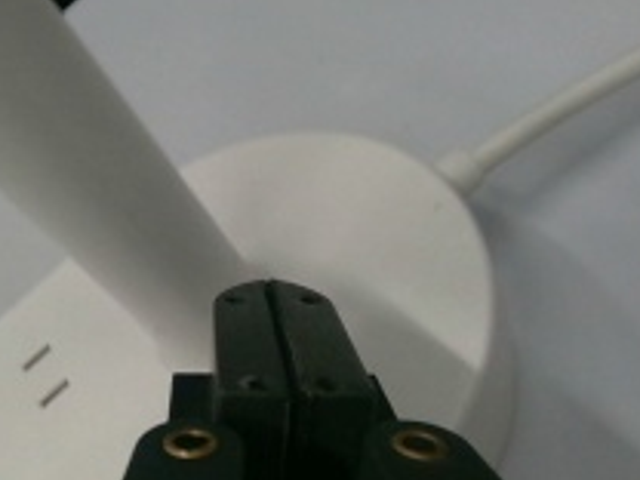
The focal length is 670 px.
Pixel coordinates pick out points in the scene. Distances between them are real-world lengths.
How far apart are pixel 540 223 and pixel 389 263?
4.9 centimetres

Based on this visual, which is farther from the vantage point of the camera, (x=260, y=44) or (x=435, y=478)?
(x=260, y=44)

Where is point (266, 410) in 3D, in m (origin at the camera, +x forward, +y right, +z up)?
(0.071, -0.006, -0.018)

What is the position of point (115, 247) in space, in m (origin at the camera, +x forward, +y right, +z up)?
(0.098, -0.031, -0.001)

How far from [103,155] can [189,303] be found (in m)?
0.02

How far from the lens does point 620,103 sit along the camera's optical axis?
17.5 cm

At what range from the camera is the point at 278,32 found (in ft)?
0.81

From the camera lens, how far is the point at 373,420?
7.3 centimetres

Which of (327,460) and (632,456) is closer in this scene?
(327,460)

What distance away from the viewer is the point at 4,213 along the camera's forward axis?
0.24 meters

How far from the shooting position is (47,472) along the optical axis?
4.87 inches

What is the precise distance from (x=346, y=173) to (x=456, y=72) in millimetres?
72

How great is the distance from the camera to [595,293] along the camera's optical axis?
147 millimetres

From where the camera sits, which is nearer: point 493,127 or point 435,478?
point 435,478

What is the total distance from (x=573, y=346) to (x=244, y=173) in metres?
0.08

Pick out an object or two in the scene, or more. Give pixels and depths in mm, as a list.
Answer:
- lamp [10,115]: 78 mm

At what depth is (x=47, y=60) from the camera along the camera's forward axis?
0.254 ft

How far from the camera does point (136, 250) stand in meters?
0.10
